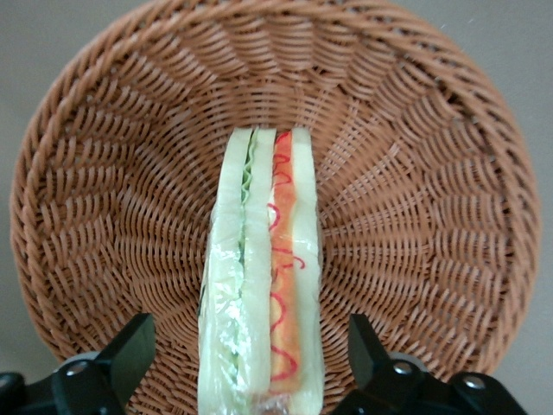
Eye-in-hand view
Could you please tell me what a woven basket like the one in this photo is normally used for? It is normally used for holding, storing or carrying items.
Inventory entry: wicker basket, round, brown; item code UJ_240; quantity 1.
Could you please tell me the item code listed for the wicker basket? UJ_240
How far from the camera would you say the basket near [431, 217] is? 218 mm
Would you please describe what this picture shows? A wrapped sandwich lies in a round brown wicker basket on a grey surface, with two black gripper fingers at the bottom edge of the view.
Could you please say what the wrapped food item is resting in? A round wicker basket
